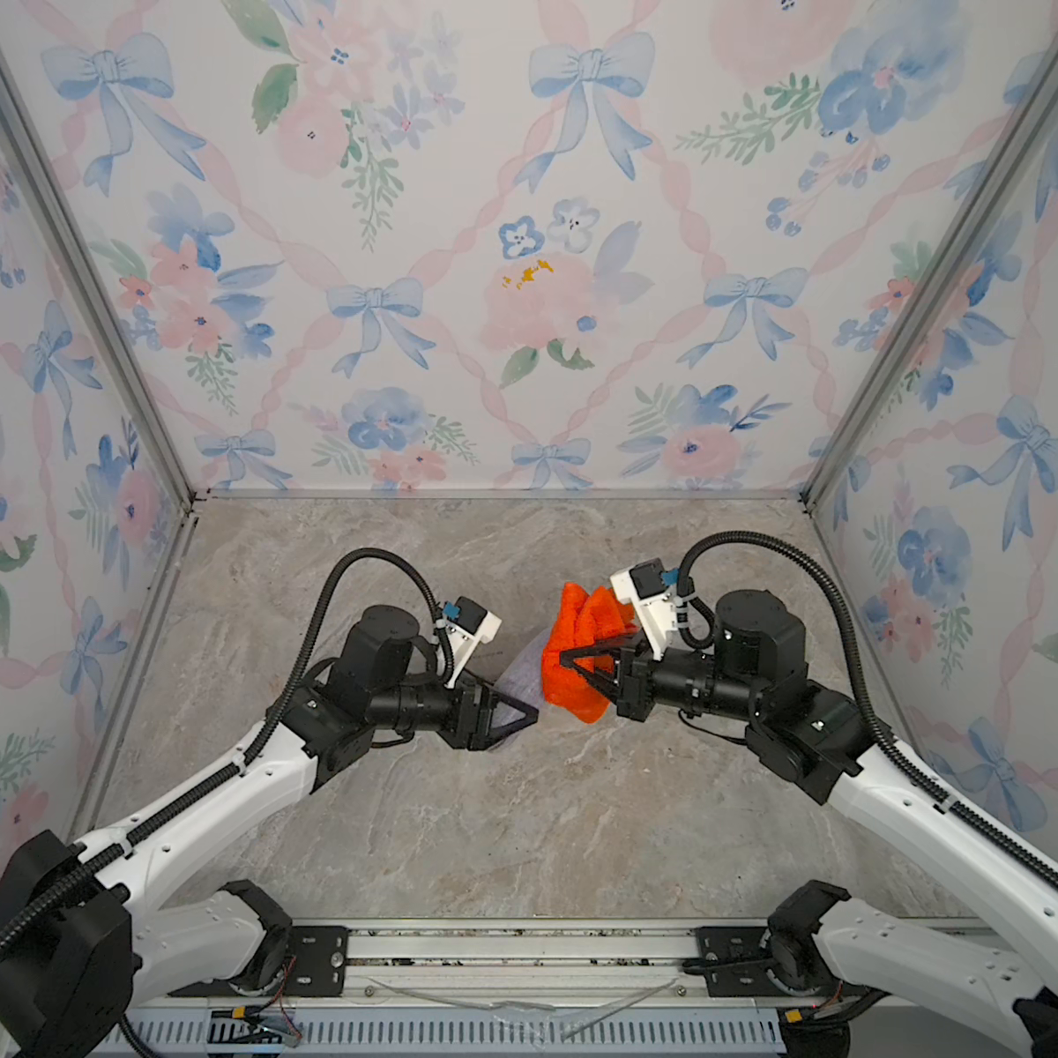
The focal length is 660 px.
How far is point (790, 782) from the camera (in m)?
0.54
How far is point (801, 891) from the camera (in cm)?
70.2
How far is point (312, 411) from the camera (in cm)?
113.1
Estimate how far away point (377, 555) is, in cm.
66.2
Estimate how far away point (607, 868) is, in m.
0.83
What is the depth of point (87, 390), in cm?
97.5
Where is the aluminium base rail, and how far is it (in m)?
(441, 987), 0.747 m
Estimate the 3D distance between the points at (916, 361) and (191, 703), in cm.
120.6
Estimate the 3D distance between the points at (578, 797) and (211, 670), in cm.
57.1
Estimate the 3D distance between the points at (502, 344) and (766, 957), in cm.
88.9
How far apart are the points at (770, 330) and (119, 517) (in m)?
1.07
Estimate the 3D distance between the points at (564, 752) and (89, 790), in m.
0.68
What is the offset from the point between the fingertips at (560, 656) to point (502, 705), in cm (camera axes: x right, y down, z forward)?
-5.7, 6.5, 5.9
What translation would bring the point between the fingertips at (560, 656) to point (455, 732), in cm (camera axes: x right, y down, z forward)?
-11.1, 7.0, -4.2
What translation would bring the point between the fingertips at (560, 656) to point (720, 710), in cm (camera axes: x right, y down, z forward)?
13.5, 3.7, -8.9
